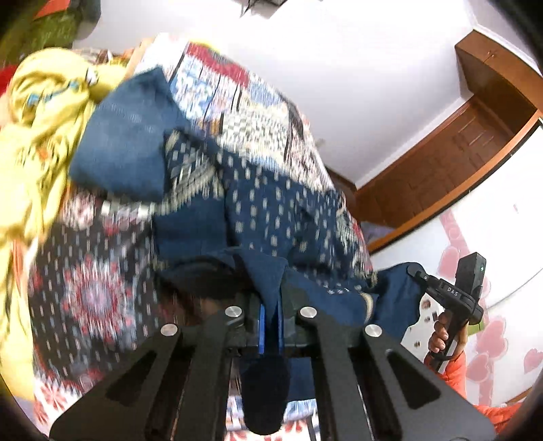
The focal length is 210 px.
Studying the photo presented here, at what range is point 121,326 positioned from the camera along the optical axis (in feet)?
0.55

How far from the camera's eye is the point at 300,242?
348 mm

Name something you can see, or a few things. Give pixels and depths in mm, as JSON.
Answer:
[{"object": "bed", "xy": [238, 98], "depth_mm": 532}, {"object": "garment", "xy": [258, 207], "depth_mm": 316}]

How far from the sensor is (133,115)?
0.27 m

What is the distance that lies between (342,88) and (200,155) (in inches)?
59.68

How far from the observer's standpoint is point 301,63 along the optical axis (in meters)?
1.13

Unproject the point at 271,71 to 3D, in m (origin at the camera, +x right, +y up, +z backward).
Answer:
(-0.004, 1.004, -1.159)

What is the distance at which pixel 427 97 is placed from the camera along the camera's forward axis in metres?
1.33

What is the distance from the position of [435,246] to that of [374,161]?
4.541 feet

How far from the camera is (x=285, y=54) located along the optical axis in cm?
105.6

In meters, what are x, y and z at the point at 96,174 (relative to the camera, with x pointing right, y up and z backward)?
(-0.248, 0.062, -0.212)

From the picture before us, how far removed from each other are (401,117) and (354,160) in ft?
2.35

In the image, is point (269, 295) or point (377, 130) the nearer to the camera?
point (269, 295)

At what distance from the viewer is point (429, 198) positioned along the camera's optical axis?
1.56m

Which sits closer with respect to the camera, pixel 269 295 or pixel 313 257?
pixel 269 295

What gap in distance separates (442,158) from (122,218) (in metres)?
2.35

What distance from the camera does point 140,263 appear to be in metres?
0.22

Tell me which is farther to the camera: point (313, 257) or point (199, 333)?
point (313, 257)
